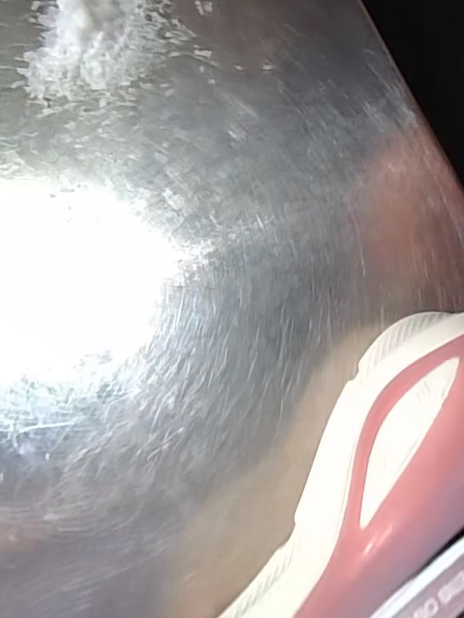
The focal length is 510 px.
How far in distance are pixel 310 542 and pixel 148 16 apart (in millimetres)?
215

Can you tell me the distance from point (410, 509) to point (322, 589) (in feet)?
0.082

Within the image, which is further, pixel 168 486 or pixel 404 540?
pixel 168 486

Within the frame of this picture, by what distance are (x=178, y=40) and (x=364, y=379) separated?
168 mm

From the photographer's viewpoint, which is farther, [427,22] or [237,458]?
[427,22]

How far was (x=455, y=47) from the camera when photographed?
327 millimetres

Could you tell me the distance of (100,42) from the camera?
212mm

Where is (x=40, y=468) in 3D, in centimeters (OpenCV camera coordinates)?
(-7.0, 5.6, 20.6)

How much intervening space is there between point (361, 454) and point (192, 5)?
0.201 m

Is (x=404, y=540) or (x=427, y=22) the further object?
(x=427, y=22)

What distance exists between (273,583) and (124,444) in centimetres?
9.1

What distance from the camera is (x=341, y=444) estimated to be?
0.139 meters

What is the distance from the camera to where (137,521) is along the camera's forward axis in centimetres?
20.0

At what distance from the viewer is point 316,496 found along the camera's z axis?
0.137 meters

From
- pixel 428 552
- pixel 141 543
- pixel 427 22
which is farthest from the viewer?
pixel 427 22

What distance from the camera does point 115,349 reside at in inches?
8.12

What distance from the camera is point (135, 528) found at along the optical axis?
200mm

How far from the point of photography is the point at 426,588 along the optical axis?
0.355 feet

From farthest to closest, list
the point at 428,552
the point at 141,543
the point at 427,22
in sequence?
1. the point at 427,22
2. the point at 141,543
3. the point at 428,552

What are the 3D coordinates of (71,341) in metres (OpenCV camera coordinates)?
(-0.062, 0.010, 0.207)

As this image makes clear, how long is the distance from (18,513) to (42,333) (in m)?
0.064

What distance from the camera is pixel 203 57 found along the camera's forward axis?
8.39 inches

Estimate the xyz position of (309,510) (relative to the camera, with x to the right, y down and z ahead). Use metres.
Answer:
(0.020, 0.048, 0.136)
